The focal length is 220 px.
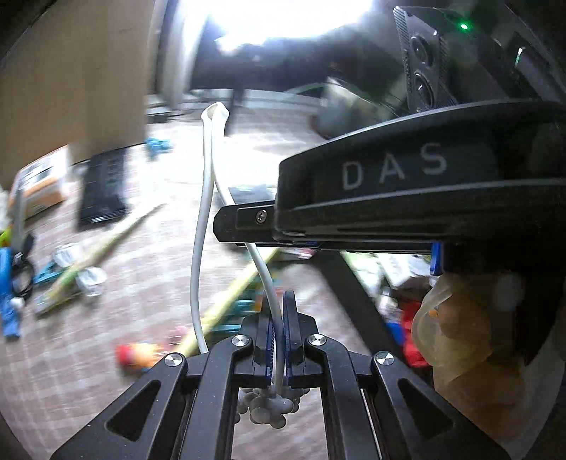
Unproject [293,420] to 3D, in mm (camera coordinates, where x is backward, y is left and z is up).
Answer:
(-183, -16, -207)

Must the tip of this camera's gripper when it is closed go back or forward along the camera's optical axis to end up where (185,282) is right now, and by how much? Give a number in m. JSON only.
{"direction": "forward", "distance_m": 0.099}

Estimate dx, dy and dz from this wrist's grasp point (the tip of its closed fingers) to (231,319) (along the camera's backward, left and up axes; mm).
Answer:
(-77, 48, -47)

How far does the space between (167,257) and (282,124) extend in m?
0.405

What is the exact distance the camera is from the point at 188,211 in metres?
0.276

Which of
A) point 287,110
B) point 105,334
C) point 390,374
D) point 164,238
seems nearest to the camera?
point 390,374

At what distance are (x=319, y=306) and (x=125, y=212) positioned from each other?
289mm

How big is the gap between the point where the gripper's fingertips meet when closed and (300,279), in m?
0.157

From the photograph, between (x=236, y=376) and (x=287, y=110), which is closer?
(x=236, y=376)

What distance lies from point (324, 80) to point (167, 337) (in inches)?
25.57

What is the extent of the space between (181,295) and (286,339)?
0.579 feet

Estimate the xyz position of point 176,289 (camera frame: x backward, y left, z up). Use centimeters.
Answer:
(-22.2, 11.5, -5.8)

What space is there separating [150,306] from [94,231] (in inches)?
5.14

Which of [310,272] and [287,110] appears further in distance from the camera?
[287,110]

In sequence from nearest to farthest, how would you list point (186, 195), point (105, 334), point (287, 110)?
1. point (105, 334)
2. point (186, 195)
3. point (287, 110)

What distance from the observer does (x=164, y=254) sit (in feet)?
0.776

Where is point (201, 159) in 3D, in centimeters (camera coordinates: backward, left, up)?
(-33.0, 12.9, 13.1)

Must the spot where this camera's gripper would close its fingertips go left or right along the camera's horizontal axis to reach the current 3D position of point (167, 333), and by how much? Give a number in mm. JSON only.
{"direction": "left", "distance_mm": 118}

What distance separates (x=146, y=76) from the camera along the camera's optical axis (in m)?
0.200

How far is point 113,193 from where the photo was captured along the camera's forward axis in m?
0.239

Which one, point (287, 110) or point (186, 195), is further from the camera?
point (287, 110)

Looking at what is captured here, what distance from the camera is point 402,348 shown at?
9.10 inches

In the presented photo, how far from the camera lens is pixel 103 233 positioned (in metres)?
0.214

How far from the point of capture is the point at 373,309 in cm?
24.3

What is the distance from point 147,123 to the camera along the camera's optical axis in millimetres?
266

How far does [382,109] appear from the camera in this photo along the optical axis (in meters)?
0.390

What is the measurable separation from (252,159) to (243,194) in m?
0.092
